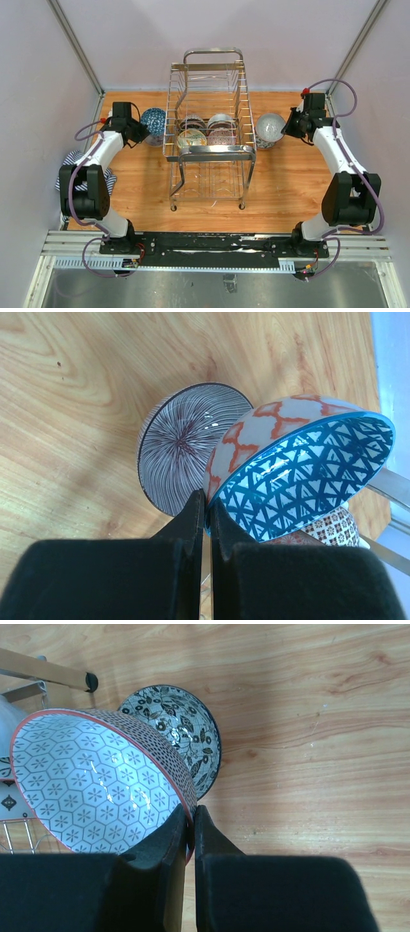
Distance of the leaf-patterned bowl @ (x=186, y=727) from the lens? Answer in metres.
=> Around 0.275 metres
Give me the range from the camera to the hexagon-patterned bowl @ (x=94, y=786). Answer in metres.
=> Around 0.172 metres
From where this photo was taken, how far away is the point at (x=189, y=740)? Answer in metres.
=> Around 0.280 metres
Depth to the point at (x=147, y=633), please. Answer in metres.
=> Around 0.282 metres
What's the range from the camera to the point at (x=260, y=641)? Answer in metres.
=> Around 0.249 metres
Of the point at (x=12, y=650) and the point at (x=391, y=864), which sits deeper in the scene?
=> The point at (x=12, y=650)
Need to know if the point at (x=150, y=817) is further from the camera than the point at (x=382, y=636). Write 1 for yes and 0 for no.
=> 0
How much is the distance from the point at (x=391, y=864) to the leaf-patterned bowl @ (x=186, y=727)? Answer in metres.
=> Around 0.249 metres
